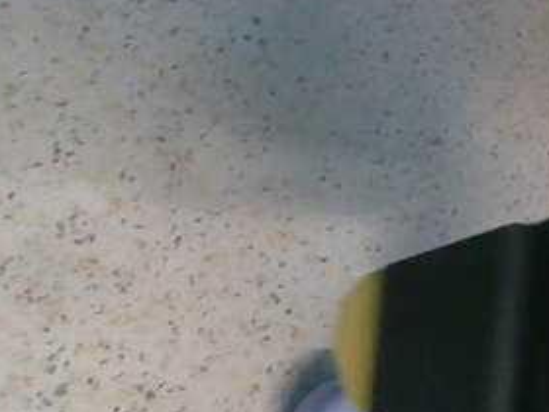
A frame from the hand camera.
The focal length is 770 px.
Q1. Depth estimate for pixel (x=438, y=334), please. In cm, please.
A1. Around 17.3 cm.

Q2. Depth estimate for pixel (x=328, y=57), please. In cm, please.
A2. Around 31.5 cm.

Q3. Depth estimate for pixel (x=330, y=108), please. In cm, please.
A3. Around 31.2 cm.

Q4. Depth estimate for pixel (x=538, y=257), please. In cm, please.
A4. Around 16.6 cm.

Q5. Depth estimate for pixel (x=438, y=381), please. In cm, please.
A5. Around 17.1 cm.

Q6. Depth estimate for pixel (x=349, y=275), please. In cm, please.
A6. Around 30.6 cm.

